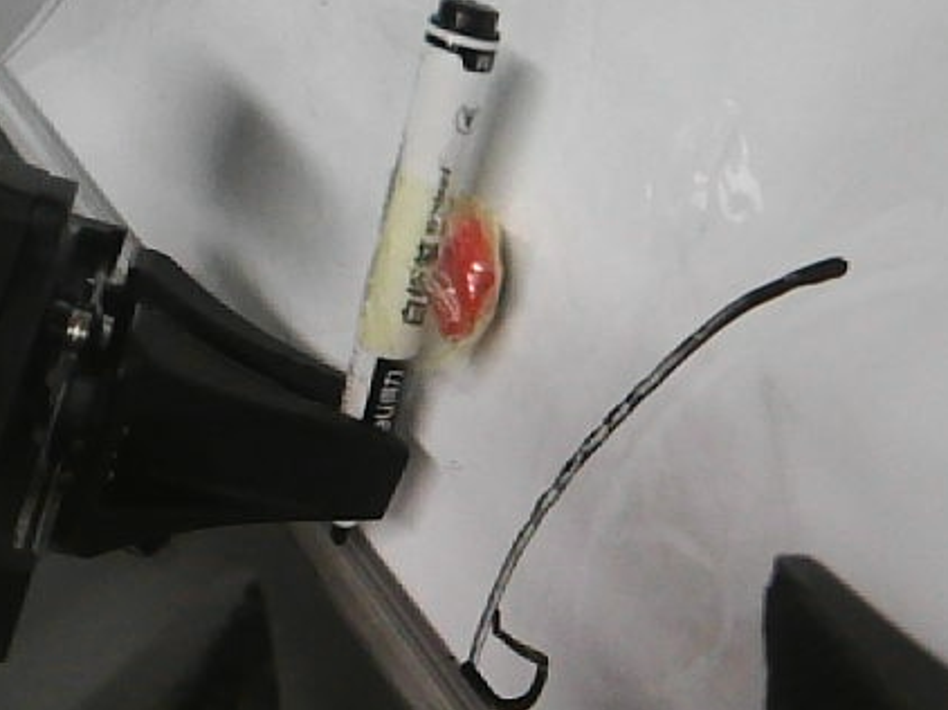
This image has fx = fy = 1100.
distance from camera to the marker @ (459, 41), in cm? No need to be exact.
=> Approx. 24 centimeters.
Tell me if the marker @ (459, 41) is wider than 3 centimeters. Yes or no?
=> No.
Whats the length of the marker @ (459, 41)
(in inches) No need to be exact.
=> Approx. 4 inches.
